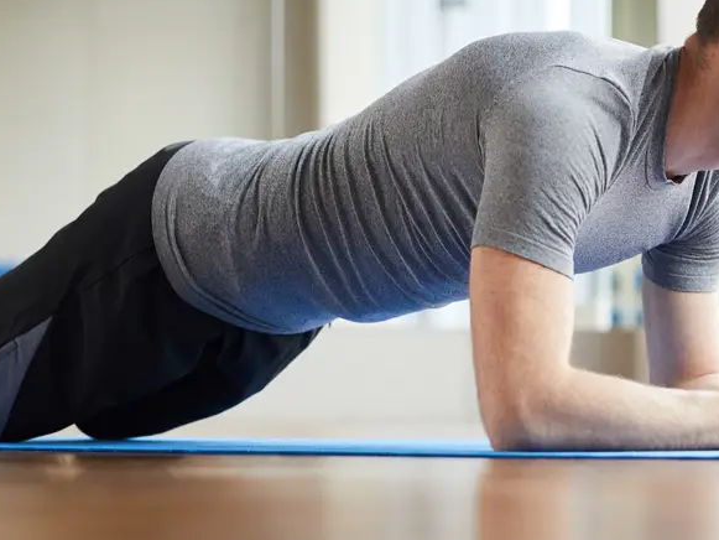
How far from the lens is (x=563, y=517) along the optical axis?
40.0 inches

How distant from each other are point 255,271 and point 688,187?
1.73 ft

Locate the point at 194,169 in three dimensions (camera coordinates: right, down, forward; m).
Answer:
(-0.21, -0.13, 2.06)

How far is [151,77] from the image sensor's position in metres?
5.69

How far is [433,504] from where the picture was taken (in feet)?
3.78

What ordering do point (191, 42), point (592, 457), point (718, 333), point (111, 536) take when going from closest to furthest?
point (111, 536), point (592, 457), point (718, 333), point (191, 42)

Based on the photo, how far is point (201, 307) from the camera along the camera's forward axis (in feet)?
6.81

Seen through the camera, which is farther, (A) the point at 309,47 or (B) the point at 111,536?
(A) the point at 309,47

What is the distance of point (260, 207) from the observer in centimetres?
195

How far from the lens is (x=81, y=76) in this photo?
5637 mm

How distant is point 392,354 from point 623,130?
159 inches

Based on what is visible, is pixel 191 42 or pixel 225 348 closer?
pixel 225 348

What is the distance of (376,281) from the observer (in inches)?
76.4

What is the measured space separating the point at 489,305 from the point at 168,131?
420cm

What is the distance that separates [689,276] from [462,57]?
0.49 meters

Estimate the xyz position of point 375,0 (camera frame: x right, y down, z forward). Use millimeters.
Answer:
(57, -949, 5696)

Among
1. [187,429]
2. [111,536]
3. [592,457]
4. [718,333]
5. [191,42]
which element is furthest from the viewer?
[191,42]

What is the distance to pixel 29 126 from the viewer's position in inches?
222

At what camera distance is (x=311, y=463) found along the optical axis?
1.77 meters

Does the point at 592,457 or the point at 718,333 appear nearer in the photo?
the point at 592,457

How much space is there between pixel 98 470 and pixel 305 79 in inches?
167

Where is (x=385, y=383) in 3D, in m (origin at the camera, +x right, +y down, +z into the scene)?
(0.09, 0.40, 5.74)

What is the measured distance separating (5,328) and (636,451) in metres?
0.83
